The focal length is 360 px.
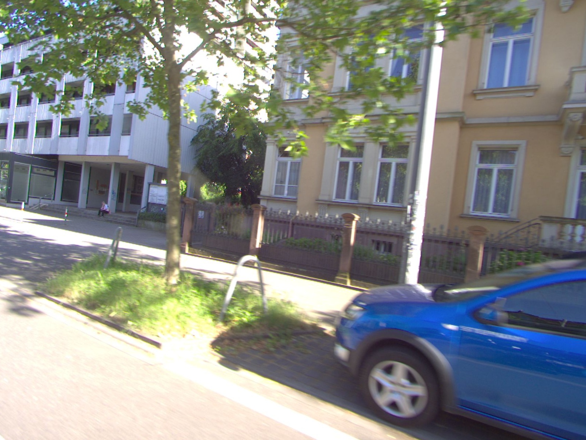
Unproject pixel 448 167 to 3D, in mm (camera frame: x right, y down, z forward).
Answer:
(4869, -1588, 11565)

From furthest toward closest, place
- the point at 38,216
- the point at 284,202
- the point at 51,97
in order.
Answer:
1. the point at 38,216
2. the point at 284,202
3. the point at 51,97

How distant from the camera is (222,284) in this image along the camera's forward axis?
755 centimetres

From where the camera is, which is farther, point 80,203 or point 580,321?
point 80,203

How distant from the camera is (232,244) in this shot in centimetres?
1223

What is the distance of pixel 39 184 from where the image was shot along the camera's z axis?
108 feet

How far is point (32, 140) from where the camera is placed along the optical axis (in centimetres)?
3049

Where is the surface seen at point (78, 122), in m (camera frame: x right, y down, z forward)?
(-17.69, -7.74, 29.44)

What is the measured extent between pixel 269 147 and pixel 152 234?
334 inches

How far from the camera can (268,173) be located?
15.2 meters

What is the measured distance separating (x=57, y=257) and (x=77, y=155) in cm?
2192

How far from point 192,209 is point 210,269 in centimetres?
383

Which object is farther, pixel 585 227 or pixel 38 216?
pixel 38 216

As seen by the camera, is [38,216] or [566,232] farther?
[38,216]

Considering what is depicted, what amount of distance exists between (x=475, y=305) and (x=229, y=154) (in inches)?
921

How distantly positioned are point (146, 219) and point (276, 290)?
1671cm

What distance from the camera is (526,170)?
36.6 ft

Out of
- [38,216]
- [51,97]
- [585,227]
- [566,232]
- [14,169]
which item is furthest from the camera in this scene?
[14,169]

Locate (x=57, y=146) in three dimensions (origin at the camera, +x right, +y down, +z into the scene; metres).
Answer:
(-18.83, -5.62, 28.37)

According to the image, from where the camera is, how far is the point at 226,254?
11835mm

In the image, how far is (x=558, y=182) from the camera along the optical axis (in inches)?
424

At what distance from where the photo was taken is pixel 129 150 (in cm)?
2386

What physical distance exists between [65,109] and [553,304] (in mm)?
8737
